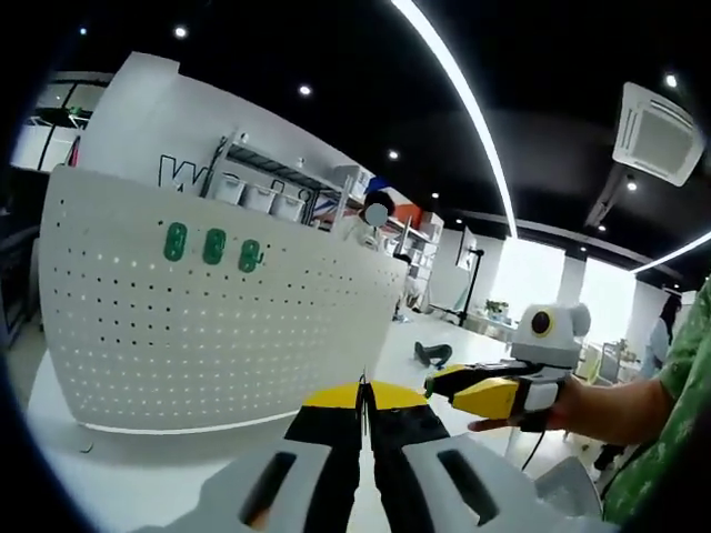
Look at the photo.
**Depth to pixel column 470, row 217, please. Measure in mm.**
Pixel column 470, row 217 sits about 5126mm away.

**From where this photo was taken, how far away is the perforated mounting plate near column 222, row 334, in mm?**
That's 280mm.

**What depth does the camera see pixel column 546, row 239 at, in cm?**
Approximately 428.2cm.

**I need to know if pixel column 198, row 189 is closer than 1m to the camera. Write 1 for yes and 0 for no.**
0

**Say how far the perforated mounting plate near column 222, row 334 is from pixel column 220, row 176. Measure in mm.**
Looks like 1963mm.

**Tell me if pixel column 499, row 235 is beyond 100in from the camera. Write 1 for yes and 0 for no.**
1

